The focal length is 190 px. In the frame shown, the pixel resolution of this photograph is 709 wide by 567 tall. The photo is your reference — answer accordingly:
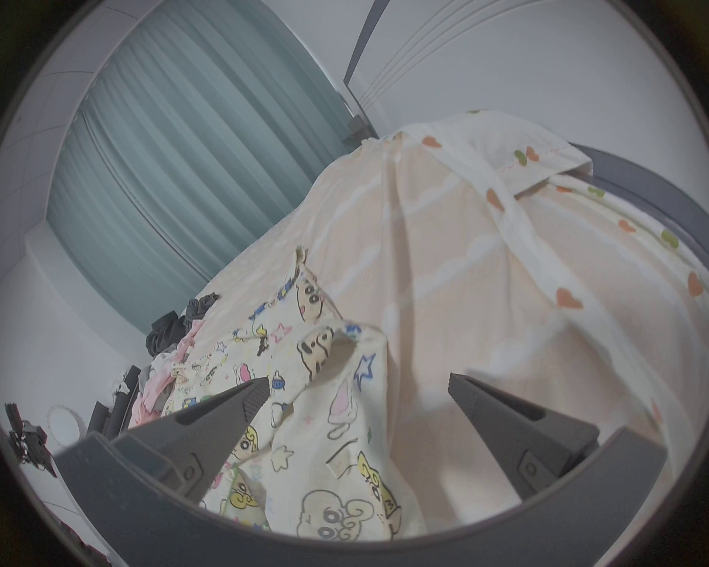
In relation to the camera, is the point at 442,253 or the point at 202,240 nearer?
the point at 442,253

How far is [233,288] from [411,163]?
68.2 cm

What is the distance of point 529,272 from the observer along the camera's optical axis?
0.360 feet

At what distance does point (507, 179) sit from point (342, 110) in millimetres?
1423

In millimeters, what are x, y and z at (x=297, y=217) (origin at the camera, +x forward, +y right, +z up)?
(555, -176, 202)

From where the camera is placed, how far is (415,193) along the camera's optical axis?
17.5 centimetres

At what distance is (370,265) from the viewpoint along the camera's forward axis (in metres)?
0.176

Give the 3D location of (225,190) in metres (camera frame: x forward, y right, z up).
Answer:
(1.137, -0.938, 0.676)

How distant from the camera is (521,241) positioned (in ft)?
0.393

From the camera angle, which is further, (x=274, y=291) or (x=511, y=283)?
(x=274, y=291)

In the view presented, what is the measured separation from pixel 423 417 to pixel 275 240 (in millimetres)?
798

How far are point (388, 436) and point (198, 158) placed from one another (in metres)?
1.711

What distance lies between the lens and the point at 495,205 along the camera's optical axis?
133 millimetres

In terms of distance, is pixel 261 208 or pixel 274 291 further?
pixel 261 208

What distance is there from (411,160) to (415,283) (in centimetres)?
14.2

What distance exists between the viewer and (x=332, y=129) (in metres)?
1.134

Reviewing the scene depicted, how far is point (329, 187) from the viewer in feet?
1.008

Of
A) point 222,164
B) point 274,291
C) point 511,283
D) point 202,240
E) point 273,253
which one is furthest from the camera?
point 202,240

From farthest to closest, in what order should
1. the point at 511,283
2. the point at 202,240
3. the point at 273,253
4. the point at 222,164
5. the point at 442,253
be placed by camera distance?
the point at 202,240, the point at 222,164, the point at 273,253, the point at 442,253, the point at 511,283

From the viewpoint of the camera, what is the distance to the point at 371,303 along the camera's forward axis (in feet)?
0.503

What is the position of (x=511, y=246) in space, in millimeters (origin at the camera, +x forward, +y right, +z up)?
(122, 123, 29)

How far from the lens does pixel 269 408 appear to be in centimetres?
14.5

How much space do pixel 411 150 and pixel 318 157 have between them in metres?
1.328
